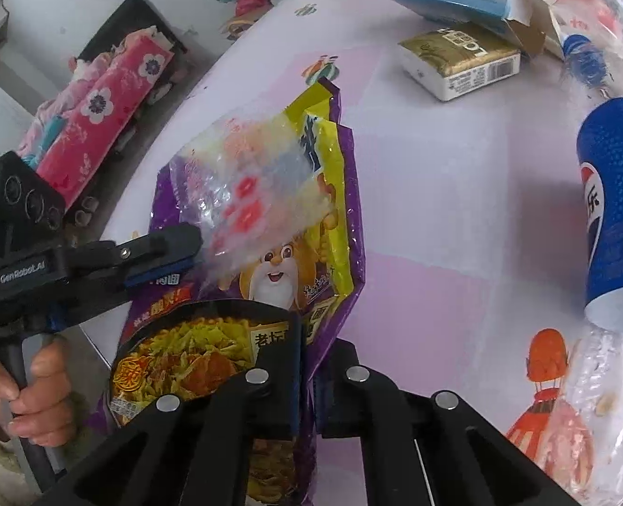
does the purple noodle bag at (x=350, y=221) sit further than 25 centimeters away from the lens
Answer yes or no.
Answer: No.
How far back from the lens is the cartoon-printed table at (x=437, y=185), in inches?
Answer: Around 5.4 inches.
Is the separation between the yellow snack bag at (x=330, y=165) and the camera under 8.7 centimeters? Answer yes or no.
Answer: No.
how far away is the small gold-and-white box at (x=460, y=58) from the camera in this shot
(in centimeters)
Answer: Around 13.2 centimeters.
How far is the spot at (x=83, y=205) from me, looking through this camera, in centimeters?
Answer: Around 146.6 centimeters.
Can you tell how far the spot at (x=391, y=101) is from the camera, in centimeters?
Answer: Around 17.6 centimeters.
